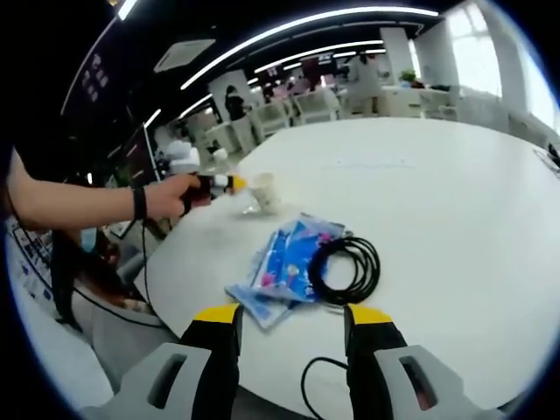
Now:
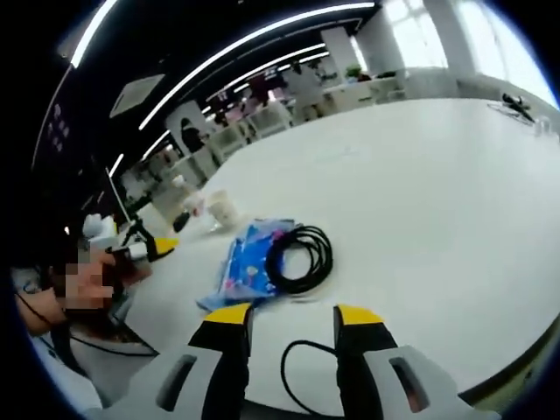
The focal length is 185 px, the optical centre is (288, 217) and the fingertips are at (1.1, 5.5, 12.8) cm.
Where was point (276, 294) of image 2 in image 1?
[315, 301]
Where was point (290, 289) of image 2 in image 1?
[329, 298]
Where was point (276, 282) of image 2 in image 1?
[317, 288]
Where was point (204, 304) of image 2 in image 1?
[233, 294]
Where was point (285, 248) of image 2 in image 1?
[331, 254]
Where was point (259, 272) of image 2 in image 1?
[300, 273]
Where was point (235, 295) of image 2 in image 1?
[272, 293]
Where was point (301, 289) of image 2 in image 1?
[340, 301]
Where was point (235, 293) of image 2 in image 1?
[273, 291]
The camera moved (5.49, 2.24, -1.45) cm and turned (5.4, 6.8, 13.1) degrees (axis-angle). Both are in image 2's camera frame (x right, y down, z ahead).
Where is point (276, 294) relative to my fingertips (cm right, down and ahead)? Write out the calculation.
In image 1: (315, 301)
Lens distortion: too large to triangulate
Depth ≈ 25.3 cm
Right of the camera ≈ -1.7 cm
Down from the camera ≈ 11.2 cm
Offset = (right, down, depth) − fingertips = (-1.7, 11.2, 25.3) − (1.1, 5.5, 12.8) = (-2.8, 5.7, 12.5) cm
Between the fingers? no
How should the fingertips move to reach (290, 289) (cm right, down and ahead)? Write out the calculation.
In image 1: (329, 298)
Lens distortion: too large to triangulate
Depth ≈ 24.5 cm
Right of the camera ≈ 0.2 cm
Down from the camera ≈ 10.0 cm
Offset = (right, down, depth) − fingertips = (0.2, 10.0, 24.5) − (1.1, 5.5, 12.8) = (-0.9, 4.5, 11.7) cm
Between the fingers? no
